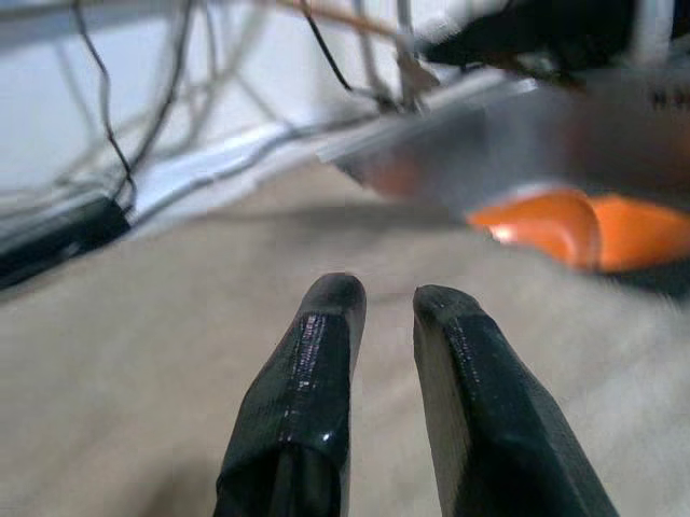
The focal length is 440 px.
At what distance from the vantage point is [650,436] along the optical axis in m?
0.15

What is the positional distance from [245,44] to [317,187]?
0.21 meters

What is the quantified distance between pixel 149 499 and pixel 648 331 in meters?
0.22

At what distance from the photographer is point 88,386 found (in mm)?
236

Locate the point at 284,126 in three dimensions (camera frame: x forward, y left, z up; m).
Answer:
(0.535, 0.078, 0.168)

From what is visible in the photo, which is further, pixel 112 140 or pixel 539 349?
pixel 112 140

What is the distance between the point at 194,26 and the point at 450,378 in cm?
47.7

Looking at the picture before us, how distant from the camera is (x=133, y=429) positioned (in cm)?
20.6

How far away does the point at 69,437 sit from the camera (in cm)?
21.0

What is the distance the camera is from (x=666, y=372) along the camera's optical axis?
0.17 metres

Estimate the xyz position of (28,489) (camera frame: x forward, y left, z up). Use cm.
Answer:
(19.1, 14.0, -9.9)

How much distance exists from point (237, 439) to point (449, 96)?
1.861ft

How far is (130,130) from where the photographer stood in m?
0.44

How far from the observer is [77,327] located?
11.16 inches

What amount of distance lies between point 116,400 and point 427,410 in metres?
0.20

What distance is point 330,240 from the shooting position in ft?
1.02

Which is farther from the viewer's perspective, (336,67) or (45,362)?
(336,67)

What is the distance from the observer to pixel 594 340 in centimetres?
19.1

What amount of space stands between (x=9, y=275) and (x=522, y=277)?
40.5 centimetres

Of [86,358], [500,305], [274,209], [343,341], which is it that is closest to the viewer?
[343,341]

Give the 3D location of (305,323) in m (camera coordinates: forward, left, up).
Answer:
(0.075, 0.007, -0.011)

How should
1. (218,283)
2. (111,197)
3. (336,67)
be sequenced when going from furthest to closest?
(336,67)
(111,197)
(218,283)
